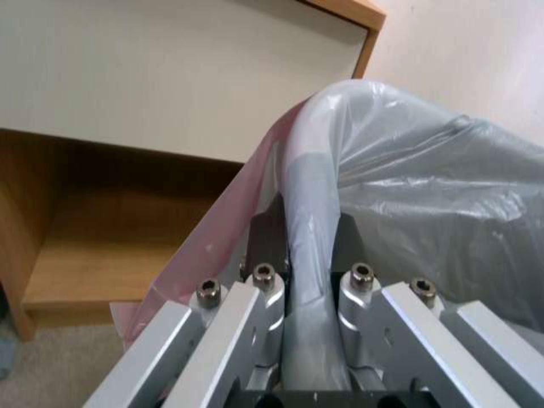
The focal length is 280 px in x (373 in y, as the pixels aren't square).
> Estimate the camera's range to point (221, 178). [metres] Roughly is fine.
That's 0.66 m.
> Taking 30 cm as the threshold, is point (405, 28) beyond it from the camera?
Yes
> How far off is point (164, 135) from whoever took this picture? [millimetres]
It's about 298 mm away.
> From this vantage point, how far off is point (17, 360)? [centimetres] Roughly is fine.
About 39 cm from the camera.
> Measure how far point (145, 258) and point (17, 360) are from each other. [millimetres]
Close to 193 mm.
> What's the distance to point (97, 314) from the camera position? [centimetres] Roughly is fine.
Point (97, 314) sits about 43 cm away.
